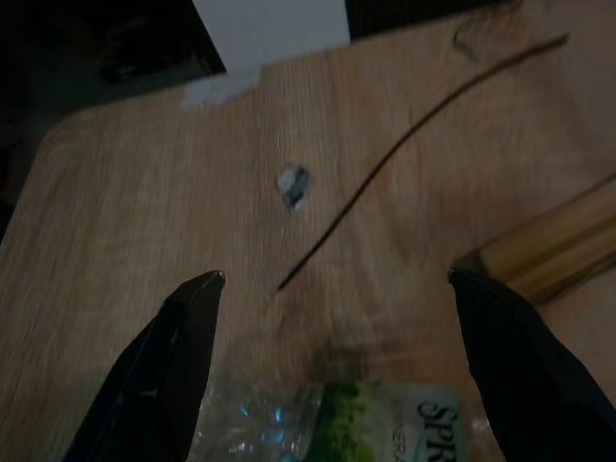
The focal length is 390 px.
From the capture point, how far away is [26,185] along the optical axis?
260 mm

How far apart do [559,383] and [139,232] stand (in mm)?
199

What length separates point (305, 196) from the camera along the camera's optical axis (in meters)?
0.20

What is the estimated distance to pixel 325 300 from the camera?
6.66 inches

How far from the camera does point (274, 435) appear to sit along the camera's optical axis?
146 millimetres

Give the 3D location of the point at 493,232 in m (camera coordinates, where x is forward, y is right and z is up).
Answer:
(0.167, 0.078, -0.001)

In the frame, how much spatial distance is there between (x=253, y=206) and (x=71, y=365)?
0.371 ft

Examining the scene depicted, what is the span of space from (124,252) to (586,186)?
22.2 centimetres

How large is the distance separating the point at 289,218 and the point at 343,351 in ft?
0.23

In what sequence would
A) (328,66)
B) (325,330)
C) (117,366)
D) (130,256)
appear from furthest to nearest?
(328,66), (130,256), (325,330), (117,366)

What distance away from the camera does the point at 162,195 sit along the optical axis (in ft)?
0.73

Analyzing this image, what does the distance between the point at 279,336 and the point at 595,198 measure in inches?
5.65

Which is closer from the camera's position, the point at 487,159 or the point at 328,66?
the point at 487,159

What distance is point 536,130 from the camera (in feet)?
0.61

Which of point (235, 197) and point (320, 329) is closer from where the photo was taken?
point (320, 329)

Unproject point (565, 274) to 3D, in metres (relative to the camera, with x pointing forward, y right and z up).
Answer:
(0.150, 0.098, -0.018)

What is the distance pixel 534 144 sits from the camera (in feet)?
0.60

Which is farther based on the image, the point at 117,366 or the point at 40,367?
the point at 40,367

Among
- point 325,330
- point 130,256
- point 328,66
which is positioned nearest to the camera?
point 325,330

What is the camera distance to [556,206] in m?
0.16

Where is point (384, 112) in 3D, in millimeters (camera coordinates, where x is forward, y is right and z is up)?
(214, 41, 64)

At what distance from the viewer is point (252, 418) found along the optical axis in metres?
0.15

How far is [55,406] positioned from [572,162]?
256 mm
